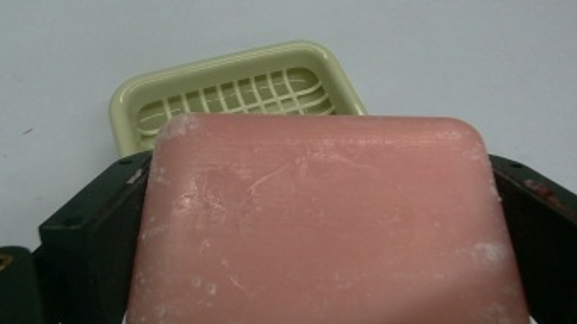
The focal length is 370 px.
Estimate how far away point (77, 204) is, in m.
0.067
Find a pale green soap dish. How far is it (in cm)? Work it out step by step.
Location: (235, 94)
Edges: (109, 116), (345, 74)
Size in the image = sqrt((345 - 109)^2 + (116 - 74)^2) = 240 px
True size: about 12.3 cm
Depth = focal length * true size / size in the image = 370 * 12.3 / 240 = 19.0 cm
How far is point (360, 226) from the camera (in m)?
0.066
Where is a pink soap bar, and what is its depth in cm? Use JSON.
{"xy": [328, 234], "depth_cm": 6.5}
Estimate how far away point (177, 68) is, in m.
0.189
